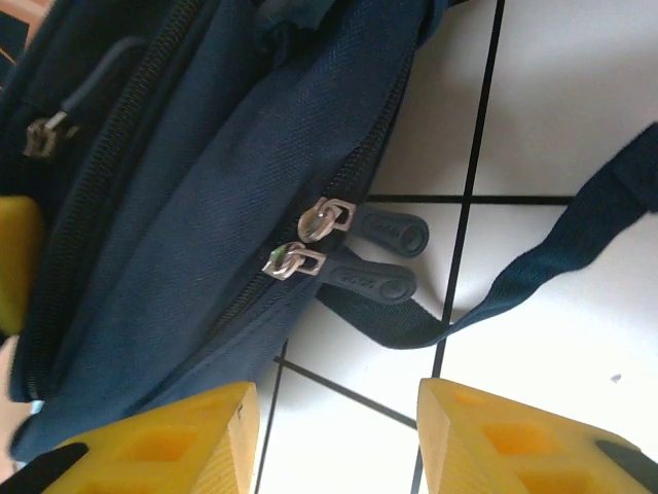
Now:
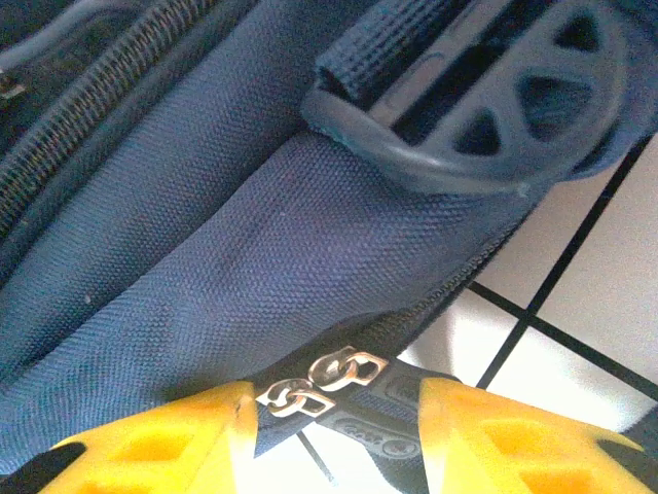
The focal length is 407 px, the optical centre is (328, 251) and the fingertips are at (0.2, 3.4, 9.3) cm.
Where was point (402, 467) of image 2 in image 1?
[401, 318]
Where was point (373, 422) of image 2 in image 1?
[363, 267]
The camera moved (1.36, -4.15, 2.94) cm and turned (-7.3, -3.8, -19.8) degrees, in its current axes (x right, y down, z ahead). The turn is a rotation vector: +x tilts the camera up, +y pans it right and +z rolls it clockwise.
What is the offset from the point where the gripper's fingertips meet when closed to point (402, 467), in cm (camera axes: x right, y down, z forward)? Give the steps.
In image 1: (401, 318)
Lens distortion: small
Without the rotation = (401, 318) rotated by (7.3, 3.8, 19.8) degrees = (409, 292)
Shift in y = 292 − 467 = -175 px
Pixels from centre = 292 − 251 = 41 px
Depth = (focal length × move down − pixels from centre × move ahead) ÷ shift = (407 × (-4.15) − 41 × 2.94) ÷ (-175) = (-1689.05 − 120.54) ÷ (-175) = -1809.59 ÷ (-175) = 10.3 cm
Right of the camera = (x − centre x) × depth ÷ focal length = (402 − 328) × 10.3 ÷ 407 = 1.9 cm
Down from the camera = (y − centre y) × depth ÷ focal length = (467 − 251) × 10.3 ÷ 407 = 5.5 cm
Offset = (right, down, depth) − fingertips = (1.9, 5.5, 10.3) − (0.2, 3.4, 9.3) = (1.7, 2.1, 1.0) cm
Between the fingers? no
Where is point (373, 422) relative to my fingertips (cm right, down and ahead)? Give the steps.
In image 1: (363, 267)
Lens distortion: small
Without the rotation = (363, 267) rotated by (7.3, 3.8, 19.8) degrees = (391, 232)
Shift in y = 232 − 422 = -190 px
Pixels from centre = 232 − 251 = -19 px
Depth = (focal length × move down − pixels from centre × move ahead) ÷ shift = (407 × (-4.15) − (-19) × 2.94) ÷ (-190) = (-1689.05 − (-55.86)) ÷ (-190) = -1633.19 ÷ (-190) = 8.6 cm
Right of the camera = (x − centre x) × depth ÷ focal length = (373 − 328) × 8.6 ÷ 407 = 1.0 cm
Down from the camera = (y − centre y) × depth ÷ focal length = (422 − 251) × 8.6 ÷ 407 = 3.6 cm
Offset = (right, down, depth) − fingertips = (1.0, 3.6, 8.6) − (0.2, 3.4, 9.3) = (0.8, 0.2, -0.7) cm
Between the fingers? yes
